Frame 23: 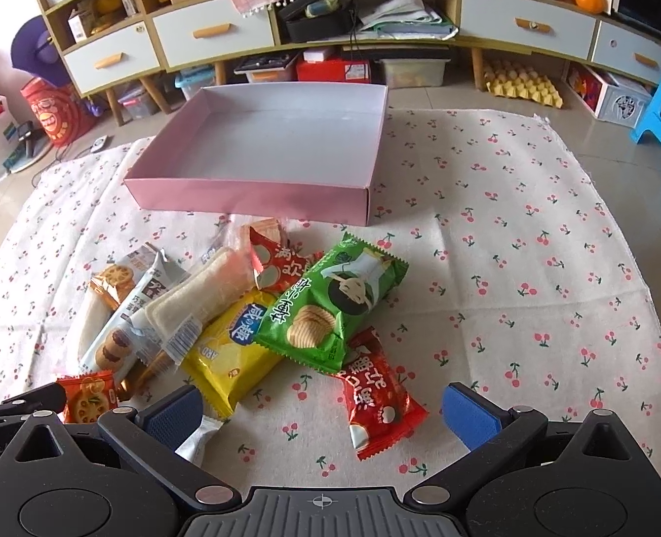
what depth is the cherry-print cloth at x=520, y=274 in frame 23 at 28.3cm
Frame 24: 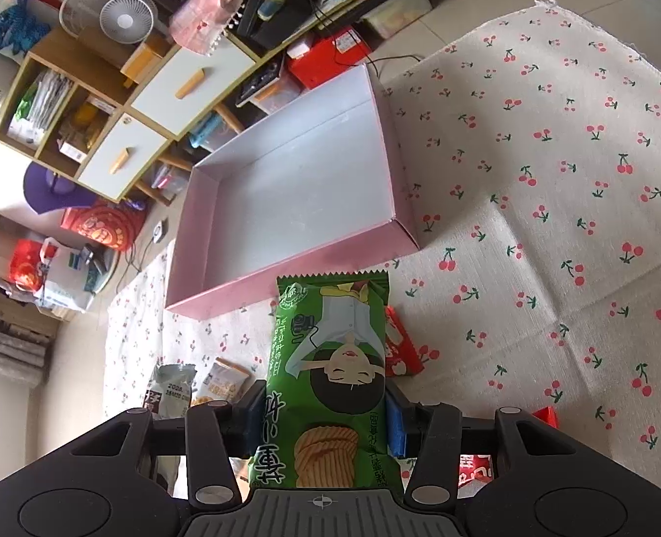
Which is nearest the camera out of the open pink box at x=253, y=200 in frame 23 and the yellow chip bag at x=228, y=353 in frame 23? the yellow chip bag
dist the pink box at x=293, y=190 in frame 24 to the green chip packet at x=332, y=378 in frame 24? 28.5cm
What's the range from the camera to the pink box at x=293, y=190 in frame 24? 37.0cm
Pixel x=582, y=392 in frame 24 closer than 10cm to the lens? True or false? false
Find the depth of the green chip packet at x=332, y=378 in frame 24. 11.2cm
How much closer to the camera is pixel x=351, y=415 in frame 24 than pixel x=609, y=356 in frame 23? 12.1cm
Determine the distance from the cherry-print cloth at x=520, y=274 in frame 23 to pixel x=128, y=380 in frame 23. 32.6cm
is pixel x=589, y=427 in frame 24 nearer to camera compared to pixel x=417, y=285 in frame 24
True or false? true
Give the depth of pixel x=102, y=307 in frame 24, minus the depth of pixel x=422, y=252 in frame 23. 123.8cm
